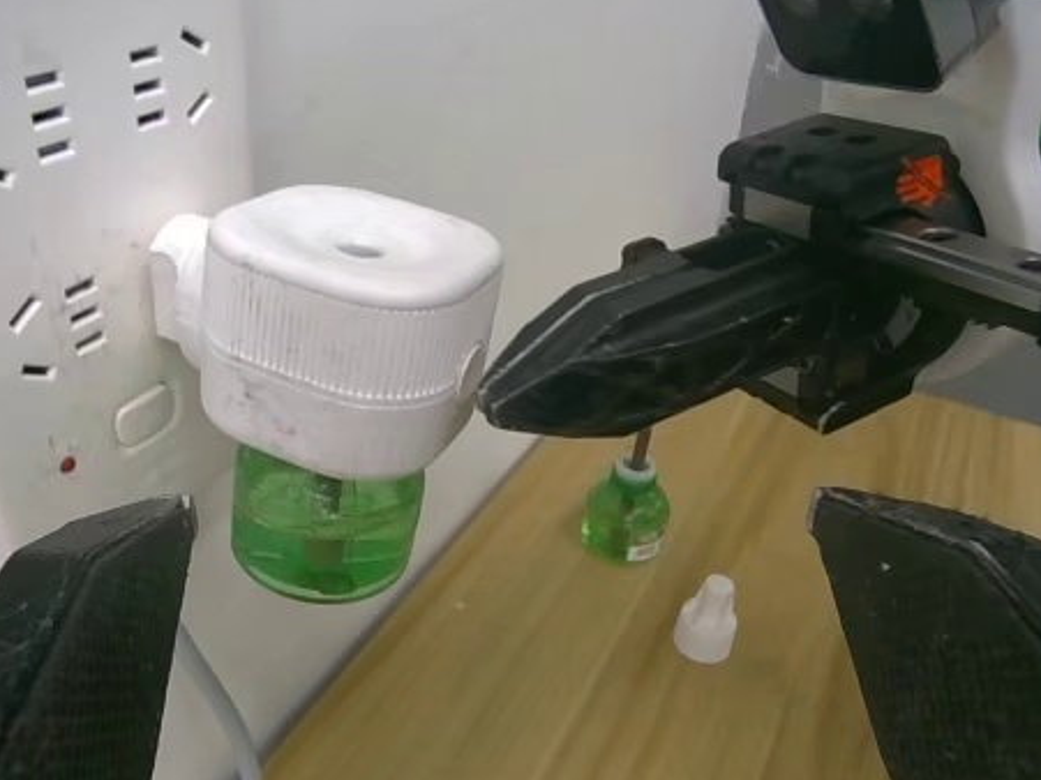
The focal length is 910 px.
To push the green bottle at 324,541 out of the shot without it ever being centred, should the camera turn left or right? right
Moving the green bottle at 324,541 and the small white cap at 707,617 only sideways so that one eclipses the other as seen from the camera, which does the eclipsing, the green bottle at 324,541 or the small white cap at 707,617? the green bottle
Which appears later when sweeping across the photo from right to left, the small white cap at 707,617 or the green bottle at 324,541? the green bottle
Suppose a depth-based mist overlay is applied to the picture. Which of the green bottle at 324,541 or the small white cap at 707,617 would be hidden more by the mist? the small white cap
If this photo were rotated a quarter turn clockwise, which part would the small white cap at 707,617 end up in, top or bottom? bottom
